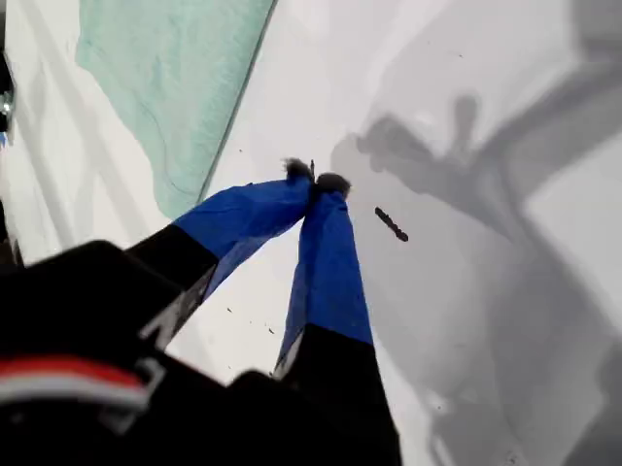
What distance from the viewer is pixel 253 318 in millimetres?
349

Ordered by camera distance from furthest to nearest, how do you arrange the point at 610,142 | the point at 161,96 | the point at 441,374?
the point at 161,96 > the point at 441,374 > the point at 610,142

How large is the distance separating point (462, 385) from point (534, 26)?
15.8 cm

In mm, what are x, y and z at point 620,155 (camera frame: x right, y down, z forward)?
(109, -27, 167)

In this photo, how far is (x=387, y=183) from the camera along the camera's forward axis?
242mm

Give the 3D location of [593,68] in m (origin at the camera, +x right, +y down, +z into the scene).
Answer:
(0.100, -0.058, 0.169)

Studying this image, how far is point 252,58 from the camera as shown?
0.993ft

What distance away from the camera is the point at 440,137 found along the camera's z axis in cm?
21.6

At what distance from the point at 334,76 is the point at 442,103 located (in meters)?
0.07

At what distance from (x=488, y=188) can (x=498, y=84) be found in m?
0.04

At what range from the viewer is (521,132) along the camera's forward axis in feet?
0.62

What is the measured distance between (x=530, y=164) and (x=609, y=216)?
0.03 meters

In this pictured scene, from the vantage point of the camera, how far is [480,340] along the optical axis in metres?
0.22

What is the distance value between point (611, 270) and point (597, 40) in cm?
8.2

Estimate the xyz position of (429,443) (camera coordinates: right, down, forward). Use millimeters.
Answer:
(62, 108, 247)

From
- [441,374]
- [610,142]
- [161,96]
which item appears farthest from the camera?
[161,96]

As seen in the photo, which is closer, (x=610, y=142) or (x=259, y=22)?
(x=610, y=142)

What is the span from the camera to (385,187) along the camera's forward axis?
0.799 ft

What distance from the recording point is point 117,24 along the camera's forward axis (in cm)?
43.2

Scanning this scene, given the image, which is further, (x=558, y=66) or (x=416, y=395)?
(x=416, y=395)

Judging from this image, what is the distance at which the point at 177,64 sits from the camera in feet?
1.19

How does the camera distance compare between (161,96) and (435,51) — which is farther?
(161,96)

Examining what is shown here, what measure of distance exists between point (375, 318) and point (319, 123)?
11.4 cm
